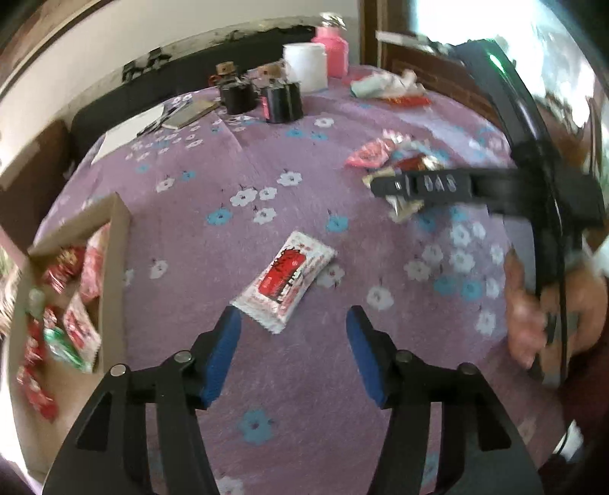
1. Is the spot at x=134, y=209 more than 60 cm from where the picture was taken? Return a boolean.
false
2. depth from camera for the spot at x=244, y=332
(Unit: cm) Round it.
14 cm
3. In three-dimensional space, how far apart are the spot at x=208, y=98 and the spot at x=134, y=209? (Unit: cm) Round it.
36 cm
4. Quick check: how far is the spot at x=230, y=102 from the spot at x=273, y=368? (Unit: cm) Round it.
40 cm
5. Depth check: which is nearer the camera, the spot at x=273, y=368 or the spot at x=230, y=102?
the spot at x=273, y=368
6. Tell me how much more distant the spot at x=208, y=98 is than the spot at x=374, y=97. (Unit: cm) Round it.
10 cm
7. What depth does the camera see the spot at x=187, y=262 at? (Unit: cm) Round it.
18 cm
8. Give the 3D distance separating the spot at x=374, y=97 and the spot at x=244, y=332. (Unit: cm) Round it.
41 cm
